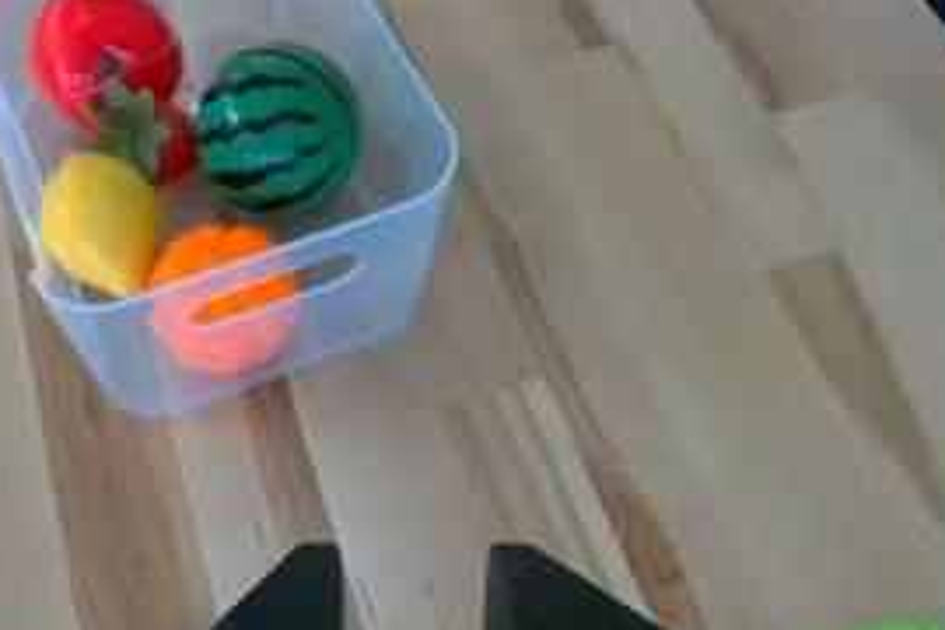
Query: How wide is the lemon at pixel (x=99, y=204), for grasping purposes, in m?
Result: 0.042 m
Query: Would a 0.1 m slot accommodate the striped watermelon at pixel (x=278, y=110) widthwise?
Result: Yes
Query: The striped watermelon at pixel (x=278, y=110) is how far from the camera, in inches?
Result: 15.6 in
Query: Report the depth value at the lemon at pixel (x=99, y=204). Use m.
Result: 0.391 m
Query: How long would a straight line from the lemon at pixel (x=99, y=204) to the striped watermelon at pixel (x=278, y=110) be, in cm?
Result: 7.0 cm
